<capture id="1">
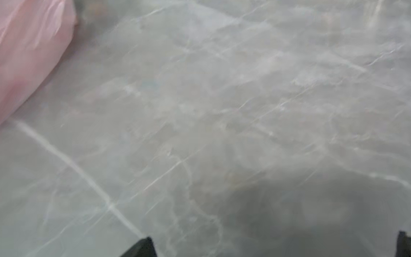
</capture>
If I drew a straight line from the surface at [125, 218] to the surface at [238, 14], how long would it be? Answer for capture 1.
206mm.
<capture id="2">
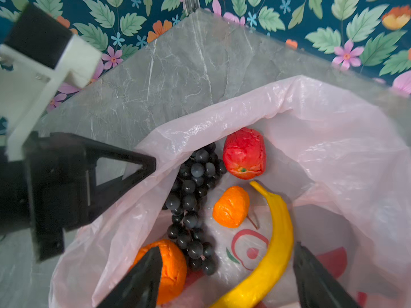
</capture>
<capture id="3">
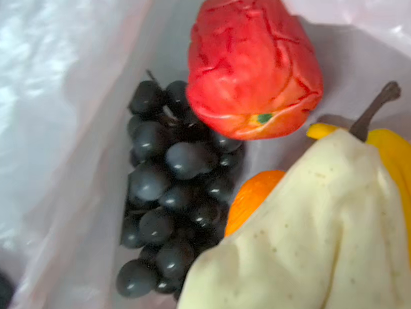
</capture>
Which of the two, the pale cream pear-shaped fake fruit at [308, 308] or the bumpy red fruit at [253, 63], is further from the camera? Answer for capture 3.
The bumpy red fruit.
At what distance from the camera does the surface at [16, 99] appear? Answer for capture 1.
255mm.
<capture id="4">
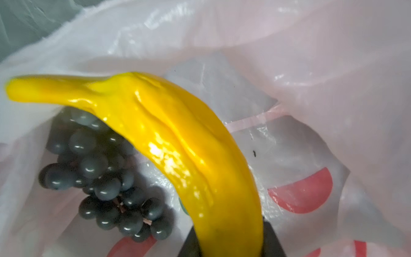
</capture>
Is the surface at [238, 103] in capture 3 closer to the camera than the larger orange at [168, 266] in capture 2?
Yes.
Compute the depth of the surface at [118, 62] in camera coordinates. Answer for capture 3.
115mm.
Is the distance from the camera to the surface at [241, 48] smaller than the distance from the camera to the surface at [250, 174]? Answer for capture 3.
Yes.
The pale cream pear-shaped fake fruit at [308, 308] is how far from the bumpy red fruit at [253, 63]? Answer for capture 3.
111mm.
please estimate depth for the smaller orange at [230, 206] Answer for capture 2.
241mm.
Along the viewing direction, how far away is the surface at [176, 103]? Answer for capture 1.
215mm.
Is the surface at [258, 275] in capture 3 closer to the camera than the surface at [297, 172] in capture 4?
Yes.
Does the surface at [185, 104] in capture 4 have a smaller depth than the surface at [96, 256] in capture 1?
Yes.
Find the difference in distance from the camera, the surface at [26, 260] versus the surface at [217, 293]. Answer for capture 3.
78mm.
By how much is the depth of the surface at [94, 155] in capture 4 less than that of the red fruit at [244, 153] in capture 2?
88mm.
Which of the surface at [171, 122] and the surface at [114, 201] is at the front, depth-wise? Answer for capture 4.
The surface at [171, 122].
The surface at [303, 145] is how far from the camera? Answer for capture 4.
195mm.
